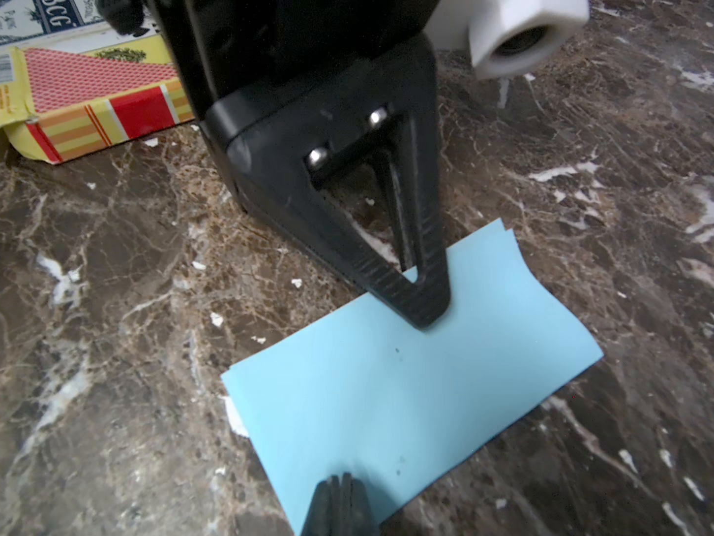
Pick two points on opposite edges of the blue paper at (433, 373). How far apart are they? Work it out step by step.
Physical span ≈ 12.6 cm
Edge pixels: (264, 467), (560, 303)
Span in pixels = √((560 - 264)² + (467 - 303)²) = 338 px
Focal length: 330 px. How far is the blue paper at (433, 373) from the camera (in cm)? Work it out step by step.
Distance from the camera = focal length × physical span / span in pixels = 330 × 12.6 / 338 = 12.3 cm
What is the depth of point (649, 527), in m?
0.10
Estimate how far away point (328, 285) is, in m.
0.14
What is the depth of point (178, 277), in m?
0.14
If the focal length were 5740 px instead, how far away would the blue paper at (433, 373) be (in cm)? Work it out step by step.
Distance from the camera = focal length × physical span / span in pixels = 5740 × 12.6 / 338 = 214.0 cm
